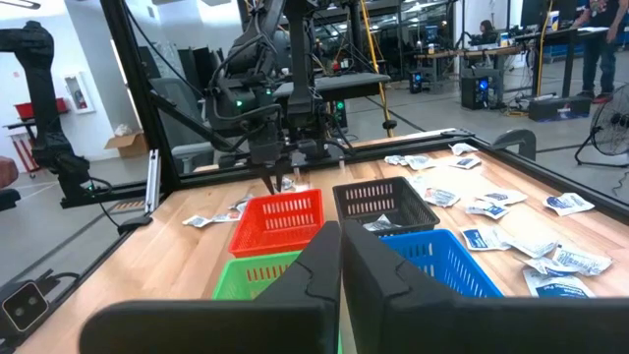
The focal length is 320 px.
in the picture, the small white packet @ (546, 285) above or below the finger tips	below
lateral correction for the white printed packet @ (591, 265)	right
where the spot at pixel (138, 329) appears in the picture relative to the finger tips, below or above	below
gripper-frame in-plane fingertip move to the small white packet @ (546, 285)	right 0.220 metres, down 0.153 metres
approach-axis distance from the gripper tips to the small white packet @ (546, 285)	0.160 metres
